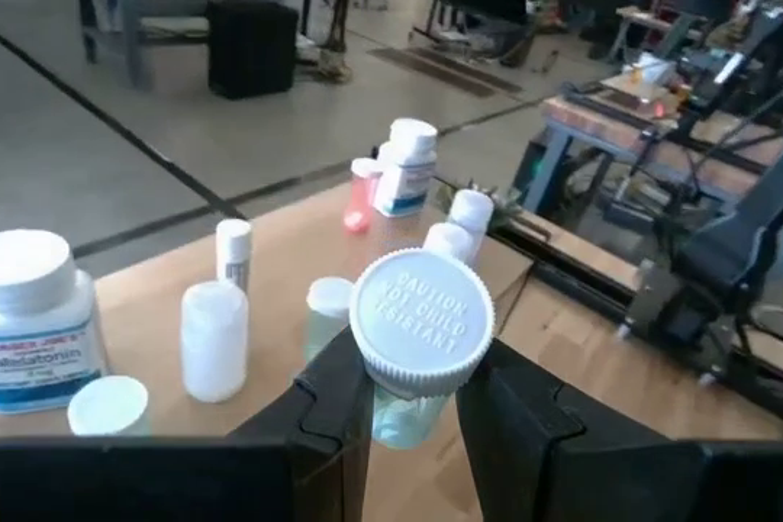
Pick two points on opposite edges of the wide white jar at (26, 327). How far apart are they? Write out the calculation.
Actual span ≈ 8.8 cm
Edge pixels: (12, 229), (39, 409)
Span in the image = √((39 - 12)² + (409 - 229)²) = 182 px
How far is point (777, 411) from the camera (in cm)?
55.1
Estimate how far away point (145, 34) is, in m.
3.34
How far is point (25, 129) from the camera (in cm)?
239.6
